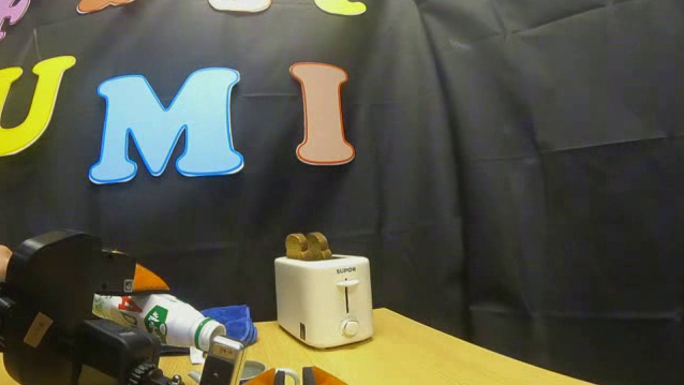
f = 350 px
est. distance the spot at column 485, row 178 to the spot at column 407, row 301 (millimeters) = 378
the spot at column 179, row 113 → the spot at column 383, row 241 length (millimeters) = 615
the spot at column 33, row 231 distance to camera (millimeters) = 554
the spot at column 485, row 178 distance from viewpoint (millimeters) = 728
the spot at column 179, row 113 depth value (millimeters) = 734
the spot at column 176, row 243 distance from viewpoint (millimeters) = 680
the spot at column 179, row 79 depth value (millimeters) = 759
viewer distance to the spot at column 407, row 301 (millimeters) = 791
